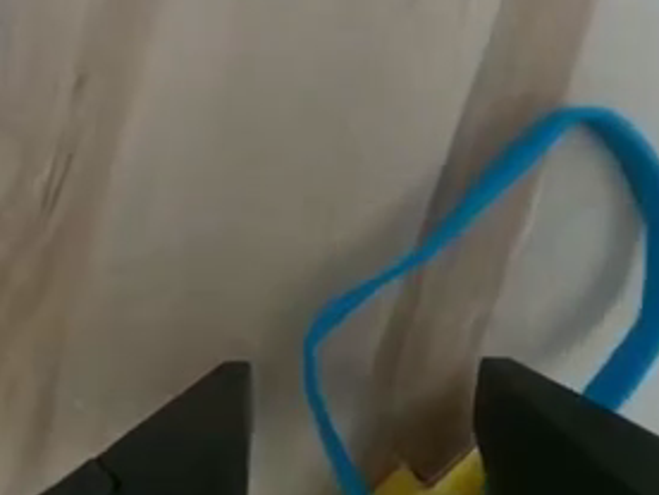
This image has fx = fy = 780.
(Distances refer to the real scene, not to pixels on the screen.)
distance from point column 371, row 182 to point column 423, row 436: 4.0 centimeters
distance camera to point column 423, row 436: 11.8 centimeters
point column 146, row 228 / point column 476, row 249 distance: 4.7 centimeters
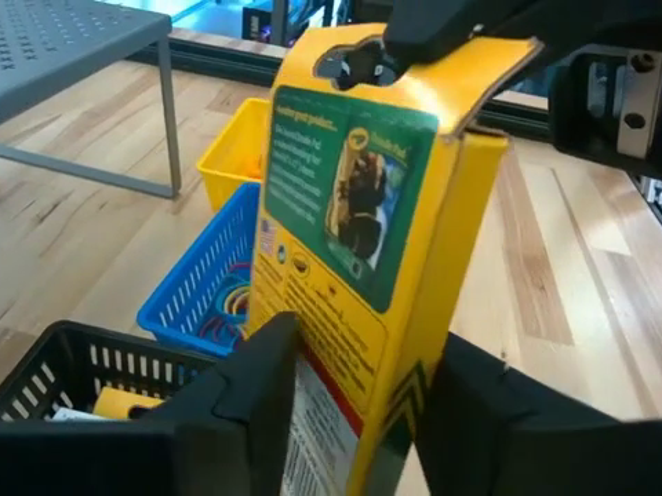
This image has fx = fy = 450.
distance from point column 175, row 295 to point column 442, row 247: 21.6 centimeters
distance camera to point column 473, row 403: 6.7 centimeters
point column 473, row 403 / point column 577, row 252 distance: 42.4 centimeters
